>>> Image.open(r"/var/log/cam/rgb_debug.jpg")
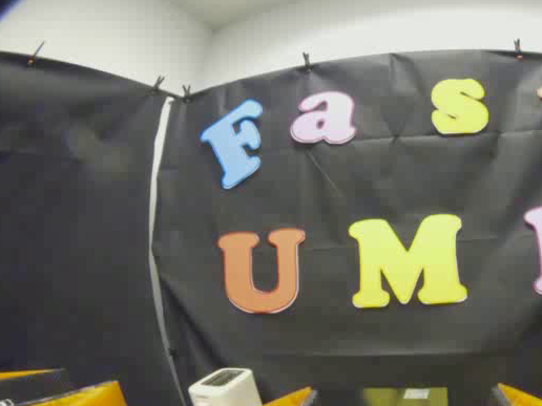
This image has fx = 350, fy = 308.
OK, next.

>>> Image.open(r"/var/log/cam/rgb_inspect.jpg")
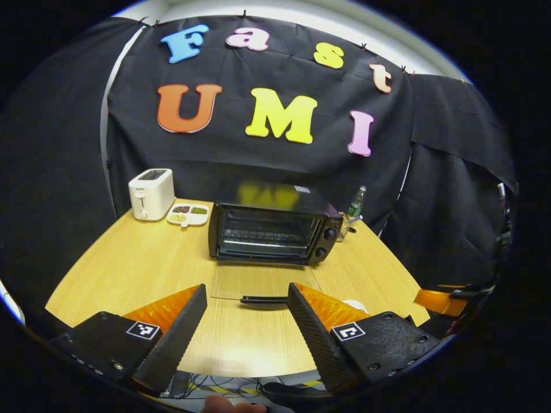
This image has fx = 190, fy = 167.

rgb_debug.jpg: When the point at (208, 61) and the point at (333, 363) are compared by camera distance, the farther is the point at (208, 61).
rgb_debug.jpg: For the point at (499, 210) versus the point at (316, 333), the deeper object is the point at (316, 333).
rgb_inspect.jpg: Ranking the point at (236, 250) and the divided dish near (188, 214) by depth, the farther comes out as the divided dish near (188, 214).
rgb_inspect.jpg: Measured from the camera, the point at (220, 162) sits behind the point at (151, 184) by 11.5 inches.
